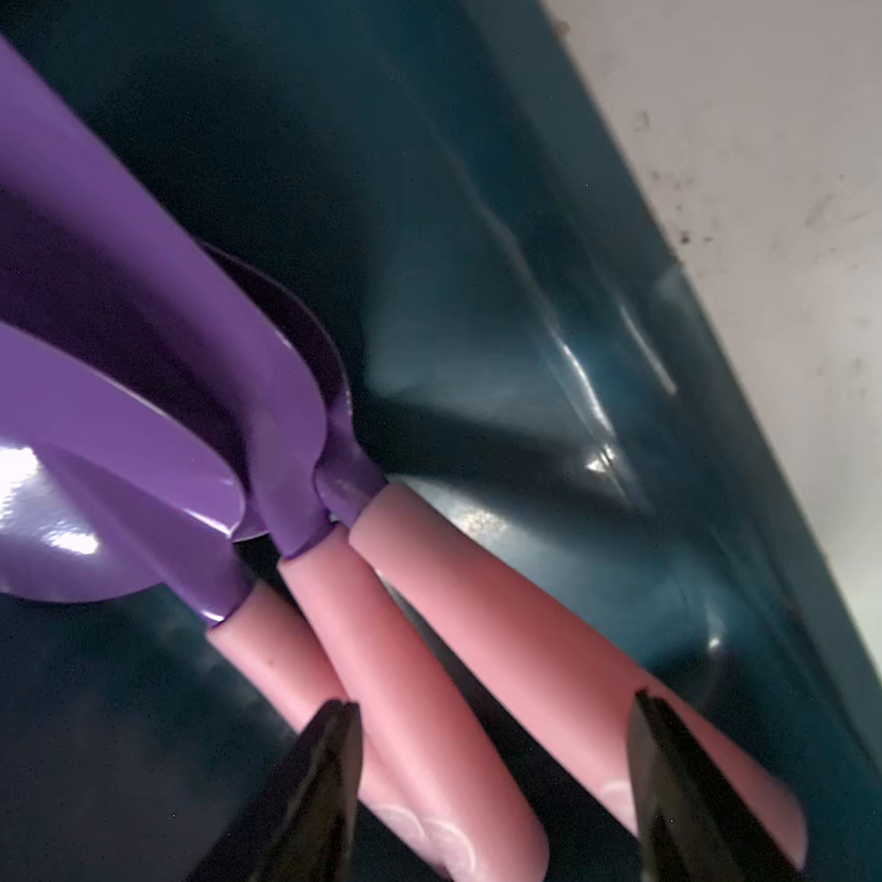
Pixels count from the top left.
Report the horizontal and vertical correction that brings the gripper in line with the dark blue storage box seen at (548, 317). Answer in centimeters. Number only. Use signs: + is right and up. (1.2, 5.3)
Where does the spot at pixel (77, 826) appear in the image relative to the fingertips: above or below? below
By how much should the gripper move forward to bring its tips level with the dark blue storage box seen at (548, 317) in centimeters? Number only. 5.4
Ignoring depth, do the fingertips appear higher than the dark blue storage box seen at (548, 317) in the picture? no
